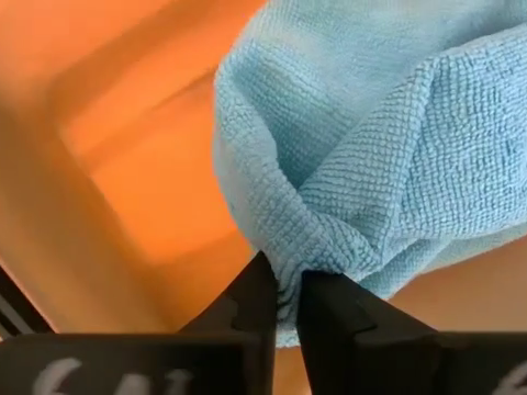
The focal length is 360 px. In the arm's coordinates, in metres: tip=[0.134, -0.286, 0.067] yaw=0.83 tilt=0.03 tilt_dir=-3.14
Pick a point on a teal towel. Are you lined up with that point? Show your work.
Teal towel: pixel (294, 258)
Spot straight below the gripper: (271, 189)
Offset right in the image ≈ 0.002 m
Offset up in the image ≈ 0.013 m (measured in the arm's xy plane; from this camera angle, the point appears below the landing spot)
Image right, in the arm's axes = (cos(yaw), sin(yaw)) = (cos(0.83), sin(0.83)) = (0.675, 0.738)
Image up, in the arm's axes = (-sin(yaw), cos(yaw)) = (-0.738, 0.675)
Move = offset right · image right + offset up · image up = 0.002 · (0.675, 0.738) + 0.013 · (-0.738, 0.675) = (-0.008, 0.010) m
Goal = tip + move = (0.134, -0.286) + (-0.008, 0.010) = (0.126, -0.276) m
Distance to move = √((-0.008)² + 0.010²) = 0.013 m
Lined up (within 0.02 m)? 0.013 < 0.02, so yes
